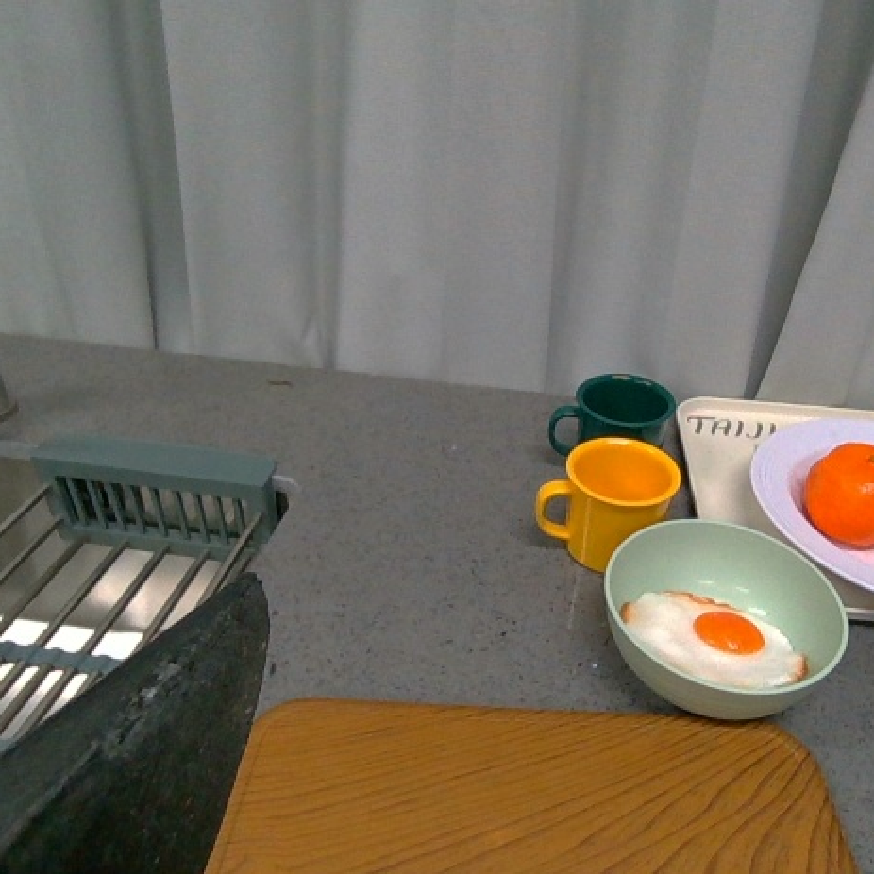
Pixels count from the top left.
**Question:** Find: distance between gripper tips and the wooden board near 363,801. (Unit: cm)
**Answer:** 29.7

